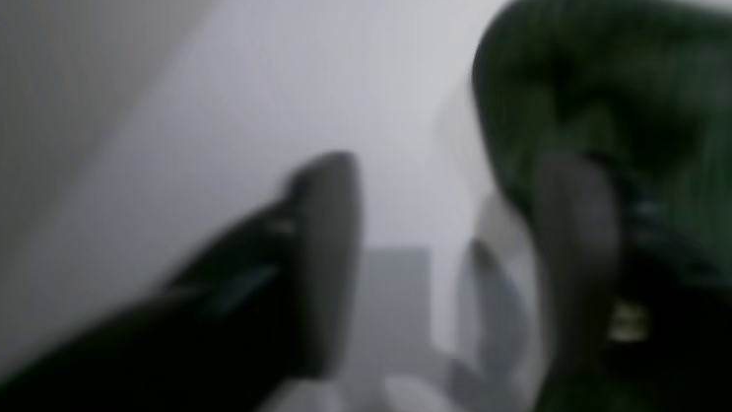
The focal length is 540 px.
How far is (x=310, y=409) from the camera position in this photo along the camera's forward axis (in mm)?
178

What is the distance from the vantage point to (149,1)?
231mm

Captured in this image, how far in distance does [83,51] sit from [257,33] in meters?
0.090

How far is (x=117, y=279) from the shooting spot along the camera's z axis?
0.226 metres

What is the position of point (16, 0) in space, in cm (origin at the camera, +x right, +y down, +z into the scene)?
(-15.4, -9.2, 27.0)

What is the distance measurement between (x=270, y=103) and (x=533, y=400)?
0.131 meters

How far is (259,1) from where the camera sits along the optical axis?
0.667 feet

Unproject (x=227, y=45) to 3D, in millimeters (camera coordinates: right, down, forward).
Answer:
(-49, -59, 209)

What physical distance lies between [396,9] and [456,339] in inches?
4.18

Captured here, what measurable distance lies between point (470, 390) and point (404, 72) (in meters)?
0.100

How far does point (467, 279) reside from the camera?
0.156m

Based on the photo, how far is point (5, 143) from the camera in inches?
10.46

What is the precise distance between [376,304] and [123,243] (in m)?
0.112

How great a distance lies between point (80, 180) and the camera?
0.241 meters

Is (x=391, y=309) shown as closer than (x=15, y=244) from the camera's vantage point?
Yes

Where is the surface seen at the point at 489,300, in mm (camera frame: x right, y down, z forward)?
(36, 27, 151)

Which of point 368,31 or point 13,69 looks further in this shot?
point 13,69

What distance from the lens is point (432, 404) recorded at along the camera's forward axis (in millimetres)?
157

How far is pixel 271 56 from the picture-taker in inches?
7.82

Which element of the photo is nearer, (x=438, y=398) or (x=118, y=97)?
(x=438, y=398)

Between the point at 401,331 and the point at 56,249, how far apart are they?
0.159m
